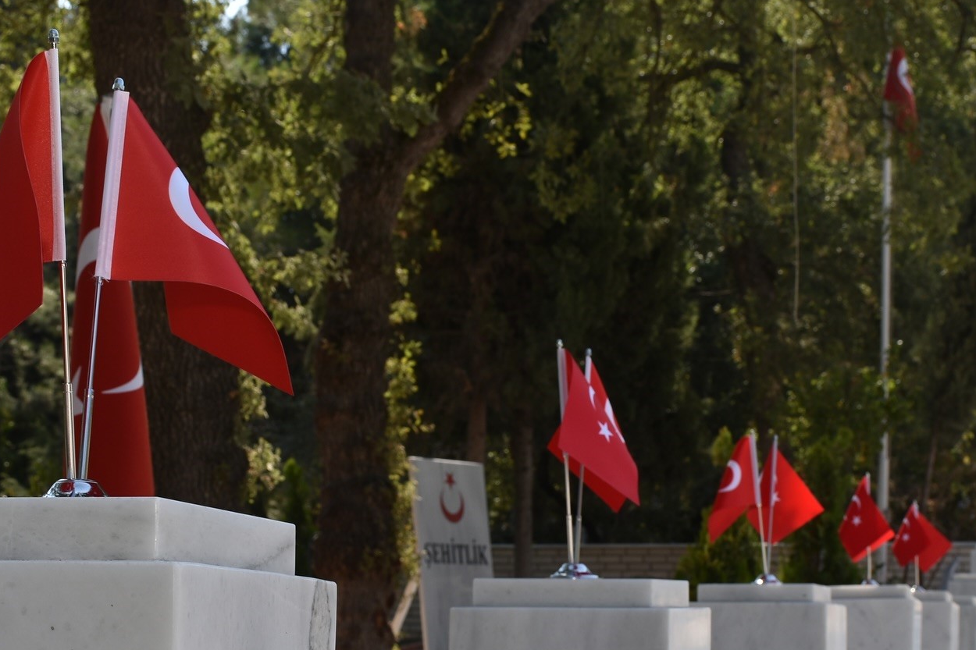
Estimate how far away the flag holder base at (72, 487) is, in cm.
257.6
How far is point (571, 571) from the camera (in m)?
3.98
